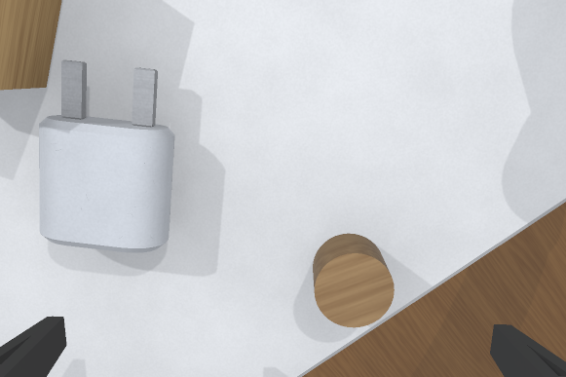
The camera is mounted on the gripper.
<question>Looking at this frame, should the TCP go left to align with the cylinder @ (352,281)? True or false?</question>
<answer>false</answer>
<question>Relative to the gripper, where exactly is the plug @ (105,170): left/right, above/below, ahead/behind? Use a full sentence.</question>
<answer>The TCP reaches the plug @ (105,170) after a tool-frame translation of 5 cm to the left, 3 cm up and 4 cm forward.</answer>
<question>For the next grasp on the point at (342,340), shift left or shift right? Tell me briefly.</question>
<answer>The point at (342,340) lies to the gripper's right.</answer>
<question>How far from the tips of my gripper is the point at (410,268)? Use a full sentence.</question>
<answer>Right now, the point at (410,268) is 7 cm from the gripper tips.</answer>
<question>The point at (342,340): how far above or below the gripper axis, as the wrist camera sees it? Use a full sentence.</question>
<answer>The vertical component of the point at (342,340)'s offset from the gripper axis, in the wrist image, is 3 cm down.</answer>
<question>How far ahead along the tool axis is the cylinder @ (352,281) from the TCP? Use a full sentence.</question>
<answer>Moving straight along its axis, the tool tip reaches the level of the cylinder @ (352,281) after 3 cm.</answer>
